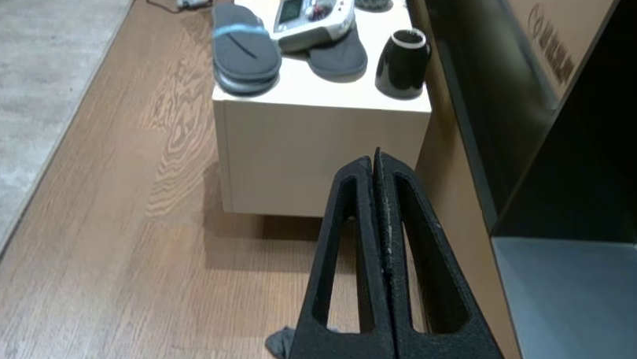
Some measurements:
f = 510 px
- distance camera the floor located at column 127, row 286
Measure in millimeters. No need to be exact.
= 1033
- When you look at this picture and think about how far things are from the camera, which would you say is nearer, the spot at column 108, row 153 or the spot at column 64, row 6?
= spot at column 108, row 153
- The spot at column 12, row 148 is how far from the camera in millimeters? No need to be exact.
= 1269
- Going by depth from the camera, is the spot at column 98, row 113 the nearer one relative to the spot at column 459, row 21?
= nope
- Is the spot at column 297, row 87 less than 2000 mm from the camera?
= yep
